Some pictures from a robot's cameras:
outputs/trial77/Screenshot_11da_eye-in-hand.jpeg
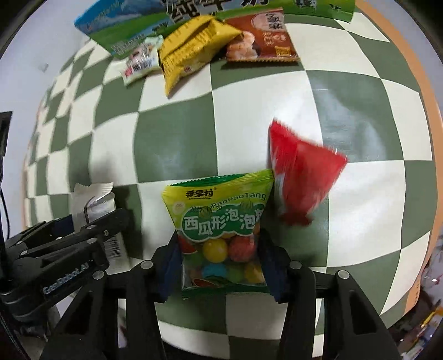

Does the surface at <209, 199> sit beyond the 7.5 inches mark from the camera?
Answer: No
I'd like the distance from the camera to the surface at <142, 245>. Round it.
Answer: 5 inches
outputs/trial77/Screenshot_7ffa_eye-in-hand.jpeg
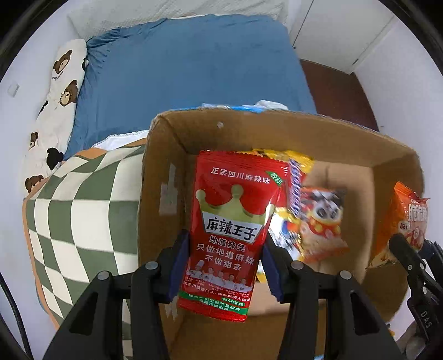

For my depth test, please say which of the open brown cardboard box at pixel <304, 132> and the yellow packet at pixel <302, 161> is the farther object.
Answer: The yellow packet
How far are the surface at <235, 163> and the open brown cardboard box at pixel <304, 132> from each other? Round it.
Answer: 3 inches
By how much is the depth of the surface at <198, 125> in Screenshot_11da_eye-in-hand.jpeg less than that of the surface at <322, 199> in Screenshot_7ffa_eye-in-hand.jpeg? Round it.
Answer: 2 inches
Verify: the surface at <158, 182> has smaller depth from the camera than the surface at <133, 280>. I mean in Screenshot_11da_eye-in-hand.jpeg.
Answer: No
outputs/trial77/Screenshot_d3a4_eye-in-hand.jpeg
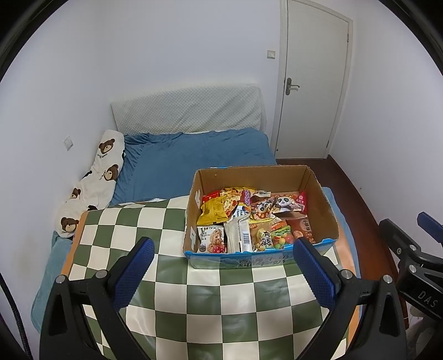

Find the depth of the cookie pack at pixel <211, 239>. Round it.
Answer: 15 inches
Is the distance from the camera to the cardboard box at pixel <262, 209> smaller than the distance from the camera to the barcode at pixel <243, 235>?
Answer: No
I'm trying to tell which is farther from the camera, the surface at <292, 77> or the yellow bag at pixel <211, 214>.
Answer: The surface at <292, 77>
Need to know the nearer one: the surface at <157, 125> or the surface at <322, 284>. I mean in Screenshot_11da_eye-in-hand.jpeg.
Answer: The surface at <322, 284>
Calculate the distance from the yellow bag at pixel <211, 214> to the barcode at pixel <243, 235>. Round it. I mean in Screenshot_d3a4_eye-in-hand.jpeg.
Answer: 4 inches
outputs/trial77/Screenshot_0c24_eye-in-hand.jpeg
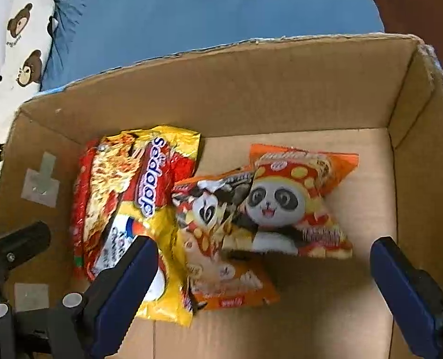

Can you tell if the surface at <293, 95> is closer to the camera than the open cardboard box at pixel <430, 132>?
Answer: No
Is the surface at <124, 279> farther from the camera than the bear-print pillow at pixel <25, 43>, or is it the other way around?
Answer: The bear-print pillow at pixel <25, 43>
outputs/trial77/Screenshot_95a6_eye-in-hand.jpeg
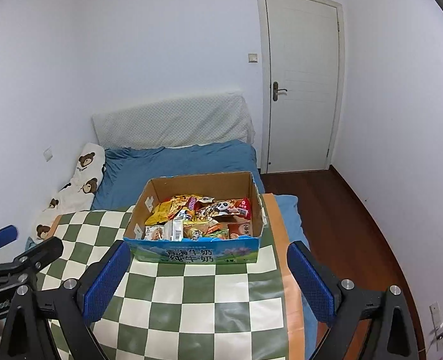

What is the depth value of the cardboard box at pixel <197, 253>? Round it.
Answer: 17 inches
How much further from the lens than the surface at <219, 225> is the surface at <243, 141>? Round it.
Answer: 50 inches
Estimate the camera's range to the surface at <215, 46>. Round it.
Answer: 54 inches
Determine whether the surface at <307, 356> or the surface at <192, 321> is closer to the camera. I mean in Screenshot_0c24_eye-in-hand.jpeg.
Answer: The surface at <307, 356>
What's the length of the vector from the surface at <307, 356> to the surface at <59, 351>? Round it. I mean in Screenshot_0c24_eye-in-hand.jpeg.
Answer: 7 inches
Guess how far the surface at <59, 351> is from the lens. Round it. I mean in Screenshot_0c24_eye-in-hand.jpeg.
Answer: 2 inches
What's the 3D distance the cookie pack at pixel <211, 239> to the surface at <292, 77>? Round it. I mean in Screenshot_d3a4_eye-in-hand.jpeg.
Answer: 65 inches
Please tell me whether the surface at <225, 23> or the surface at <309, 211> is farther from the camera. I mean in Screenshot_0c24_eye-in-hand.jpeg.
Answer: The surface at <225, 23>
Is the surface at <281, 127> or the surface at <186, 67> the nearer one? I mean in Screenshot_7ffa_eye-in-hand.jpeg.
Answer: The surface at <281, 127>
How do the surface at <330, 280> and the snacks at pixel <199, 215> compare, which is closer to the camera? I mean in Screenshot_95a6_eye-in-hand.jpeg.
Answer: The surface at <330, 280>
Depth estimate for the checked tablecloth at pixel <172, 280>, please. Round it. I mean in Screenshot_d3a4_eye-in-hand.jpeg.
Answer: 13 inches
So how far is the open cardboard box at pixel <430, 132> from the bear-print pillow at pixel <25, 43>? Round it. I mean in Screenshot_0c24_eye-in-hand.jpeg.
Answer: 52 inches
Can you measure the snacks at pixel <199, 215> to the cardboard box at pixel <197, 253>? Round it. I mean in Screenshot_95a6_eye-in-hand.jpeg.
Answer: 6 inches
